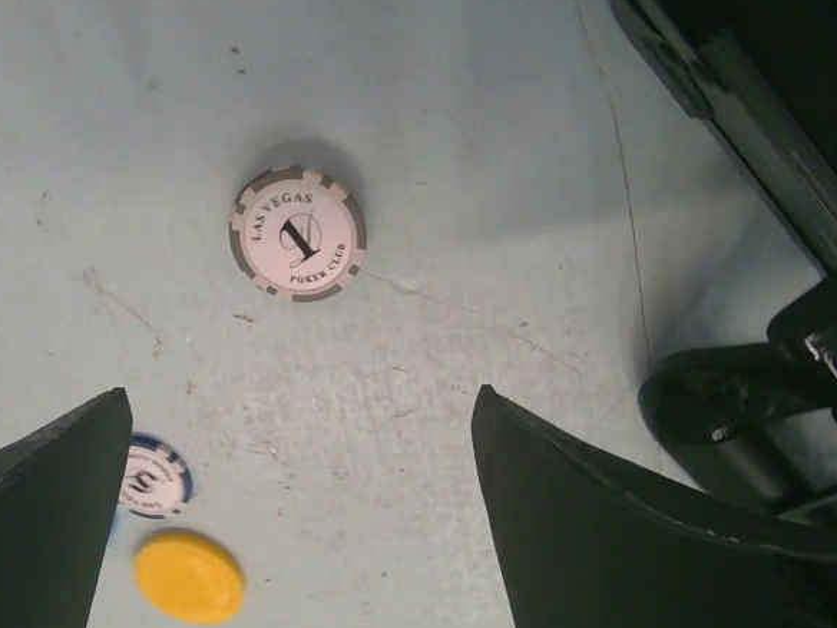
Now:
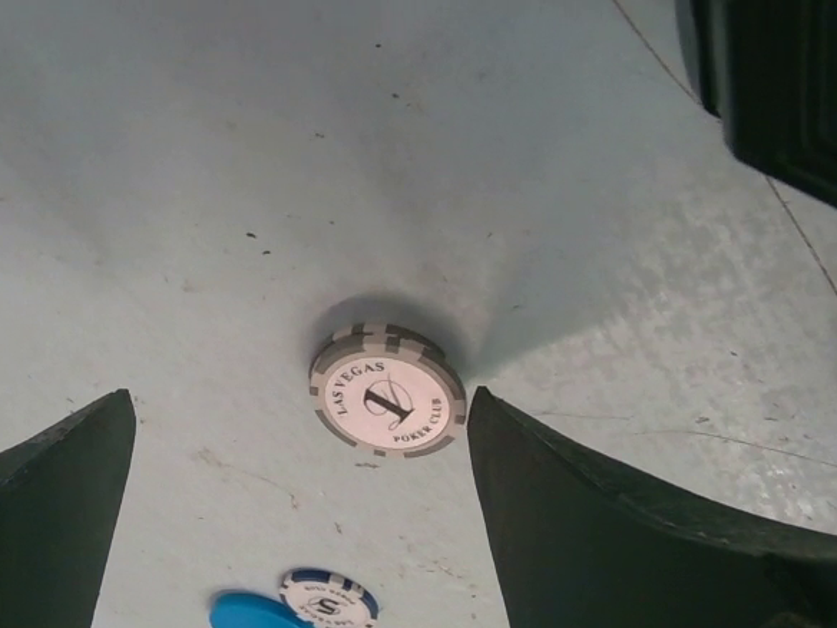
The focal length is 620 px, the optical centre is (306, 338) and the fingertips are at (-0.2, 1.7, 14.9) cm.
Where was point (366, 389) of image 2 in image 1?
[287, 219]
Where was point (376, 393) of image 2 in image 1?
[293, 225]
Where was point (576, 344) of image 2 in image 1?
[455, 230]
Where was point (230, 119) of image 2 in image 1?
out of view
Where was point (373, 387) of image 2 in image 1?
[293, 219]
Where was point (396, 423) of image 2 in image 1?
[298, 262]
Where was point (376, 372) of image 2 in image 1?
[302, 203]
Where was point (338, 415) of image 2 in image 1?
[252, 240]
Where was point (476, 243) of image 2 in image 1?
[413, 116]
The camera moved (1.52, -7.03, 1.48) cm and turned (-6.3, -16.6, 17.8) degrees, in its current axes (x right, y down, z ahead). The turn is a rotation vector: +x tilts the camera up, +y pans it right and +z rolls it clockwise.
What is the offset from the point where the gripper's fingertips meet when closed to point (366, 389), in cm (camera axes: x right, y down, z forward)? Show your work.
Same point in image 1: (287, 219)
Lens distortion: small
Without the rotation = (287, 219) rotated by (6.3, 16.6, -17.8) degrees = (420, 127)
Parallax in y = 127 - 389 = -262 px
Pixels from centre = 127 - 338 = -211 px
Depth = (focal length * move down - pixels from centre * move ahead) / parallax = (620 * (-7.03) - (-211) * 1.48) / (-262) = (-4358.6 - (-312.28)) / (-262) = -4046.32 / (-262) = 15.4 cm
Right of the camera = (x - centre x) * depth / focal length = (366 - 306) * 15.4 / 620 = 1.5 cm
Down from the camera = (y - centre y) * depth / focal length = (389 - 338) * 15.4 / 620 = 1.3 cm
Offset = (right, down, depth) - fingertips = (1.5, 1.3, 15.4) - (-0.2, 1.7, 14.9) = (1.7, -0.4, 0.5) cm
Between the fingers? maybe
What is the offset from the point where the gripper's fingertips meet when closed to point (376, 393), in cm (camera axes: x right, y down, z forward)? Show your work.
Same point in image 1: (293, 225)
Lens distortion: small
Without the rotation = (293, 225) rotated by (6.3, 16.6, -17.8) degrees = (428, 130)
Parallax in y = 130 - 393 = -263 px
Pixels from centre = 130 - 338 = -208 px
Depth = (focal length * move down - pixels from centre * move ahead) / parallax = (620 * (-7.03) - (-208) * 1.48) / (-263) = (-4358.6 - (-307.84)) / (-263) = -4050.76 / (-263) = 15.4 cm
Right of the camera = (x - centre x) * depth / focal length = (376 - 306) * 15.4 / 620 = 1.7 cm
Down from the camera = (y - centre y) * depth / focal length = (393 - 338) * 15.4 / 620 = 1.4 cm
Offset = (right, down, depth) - fingertips = (1.7, 1.4, 15.4) - (-0.2, 1.7, 14.9) = (1.9, -0.3, 0.5) cm
Between the fingers? maybe
